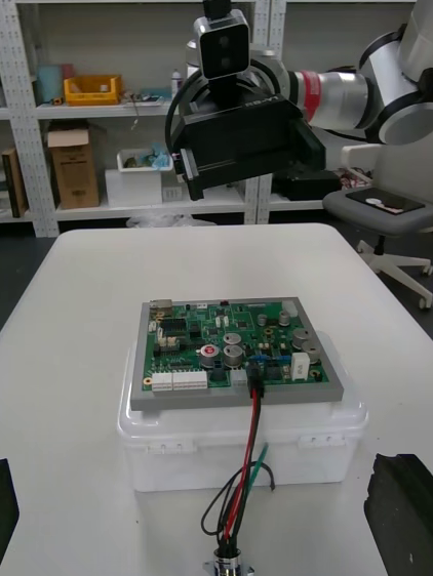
Operator: Which of the two, pixel (114, 58) or pixel (337, 508), is further from the camera?
Robot: Pixel (114, 58)
Operator: What distance is the plug at (256, 372) from the camera at?
Robot: 0.4 metres
Operator: does the camera sit more than 4 metres from pixel (0, 320)
Robot: No
Operator: If I'm looking through this camera, how far away is pixel (253, 438)?
Robot: 0.4 metres
Operator: ok so pixel (23, 64) and pixel (56, 224), which one is further away from the camera in this shot
Robot: Pixel (56, 224)
Operator: Please tell me the depth of pixel (129, 69) as seen from the camera.
Robot: 2.5 metres
